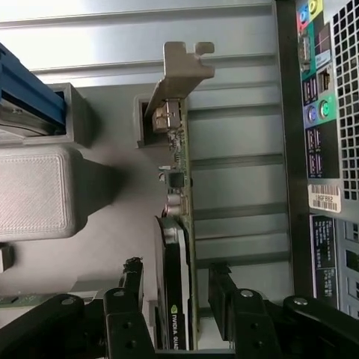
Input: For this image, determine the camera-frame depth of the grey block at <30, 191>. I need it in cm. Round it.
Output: Looks like 8 cm.
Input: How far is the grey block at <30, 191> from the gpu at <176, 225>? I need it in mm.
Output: Around 89 mm, point to point.
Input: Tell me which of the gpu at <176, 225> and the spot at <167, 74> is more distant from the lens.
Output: The gpu at <176, 225> is deeper.
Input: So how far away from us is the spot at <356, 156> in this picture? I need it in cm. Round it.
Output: The camera is 17 cm from the spot at <356, 156>.
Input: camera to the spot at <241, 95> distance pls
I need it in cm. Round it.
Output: Approximately 24 cm.
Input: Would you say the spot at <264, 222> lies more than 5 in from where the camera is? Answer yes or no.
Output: yes
